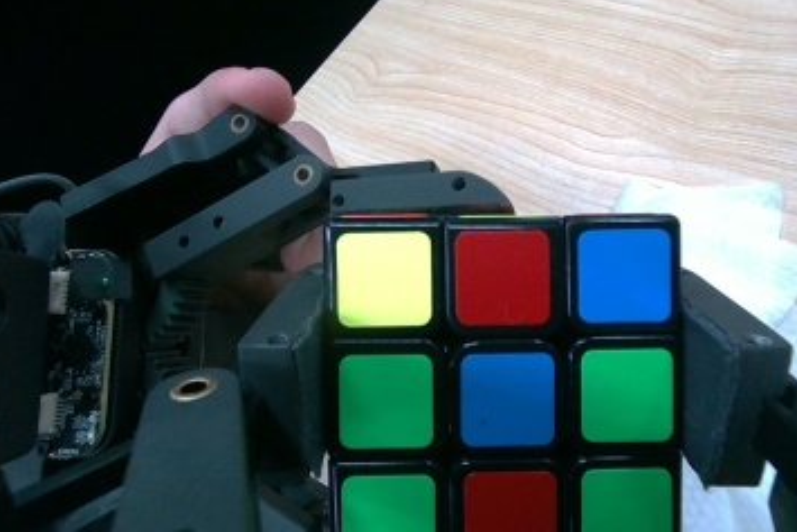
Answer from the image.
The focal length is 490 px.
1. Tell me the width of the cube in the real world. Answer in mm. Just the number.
15
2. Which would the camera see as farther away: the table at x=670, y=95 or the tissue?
table
